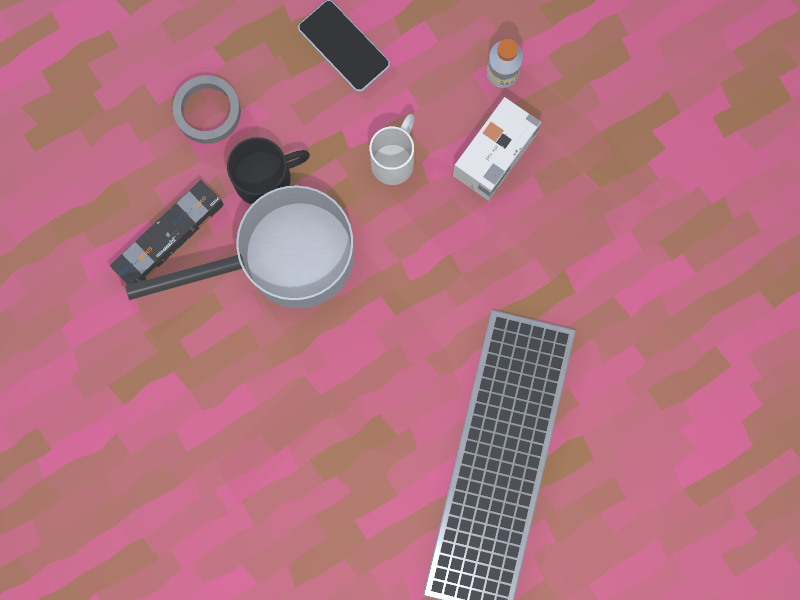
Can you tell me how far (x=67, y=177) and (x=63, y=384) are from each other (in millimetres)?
319

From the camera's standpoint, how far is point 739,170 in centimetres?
211.6

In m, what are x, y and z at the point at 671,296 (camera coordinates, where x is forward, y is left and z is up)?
(2.085, -0.411, 0.005)

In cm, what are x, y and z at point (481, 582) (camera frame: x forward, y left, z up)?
(200.3, -11.8, -41.1)

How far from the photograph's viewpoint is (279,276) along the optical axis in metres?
2.089

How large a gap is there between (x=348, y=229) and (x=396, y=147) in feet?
0.551

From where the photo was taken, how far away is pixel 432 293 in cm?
208.8

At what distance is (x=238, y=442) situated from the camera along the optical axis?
205.4 centimetres

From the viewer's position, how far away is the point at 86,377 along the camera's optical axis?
2.070 metres

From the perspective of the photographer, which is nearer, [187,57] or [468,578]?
[468,578]

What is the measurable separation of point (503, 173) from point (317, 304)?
34.1cm

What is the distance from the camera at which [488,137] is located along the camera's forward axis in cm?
205.4

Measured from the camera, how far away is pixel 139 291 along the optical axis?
77.44 inches

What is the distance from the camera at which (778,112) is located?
2130mm

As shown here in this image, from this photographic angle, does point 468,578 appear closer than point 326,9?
Yes

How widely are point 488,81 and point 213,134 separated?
1.419ft
